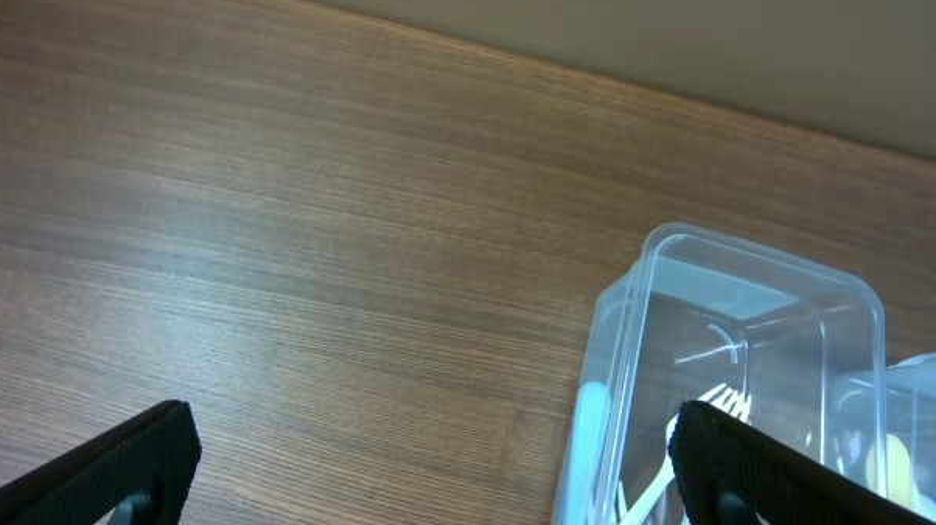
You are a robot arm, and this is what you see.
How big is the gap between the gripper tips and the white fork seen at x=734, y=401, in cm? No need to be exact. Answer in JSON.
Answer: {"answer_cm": 33}
